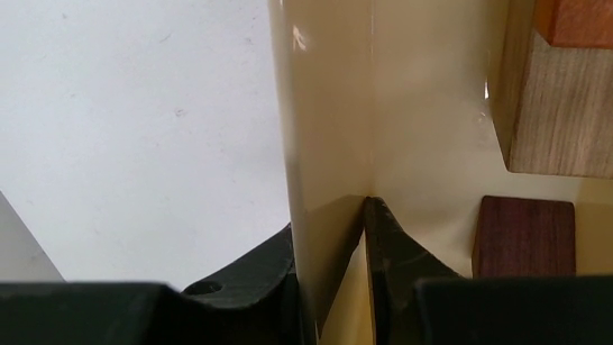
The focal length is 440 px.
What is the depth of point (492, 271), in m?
0.14
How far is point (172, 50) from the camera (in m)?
0.19
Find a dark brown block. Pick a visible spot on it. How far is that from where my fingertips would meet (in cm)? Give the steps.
Where the fingertips would meet: at (345, 204), depth ≈ 14.9 cm
Dark brown block: at (524, 235), depth ≈ 14.7 cm
Forward = object depth - fingertip depth = 14.7 - 14.9 = -0.2 cm
Right of the fingertips ≈ 6.0 cm
Down from the fingertips ≈ 1.0 cm
Straight-line distance = sqrt(forward^2 + right^2 + down^2) = sqrt((-0.2)^2 + 6.0^2 + 1.0^2) = 6.1 cm
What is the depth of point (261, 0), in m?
0.16
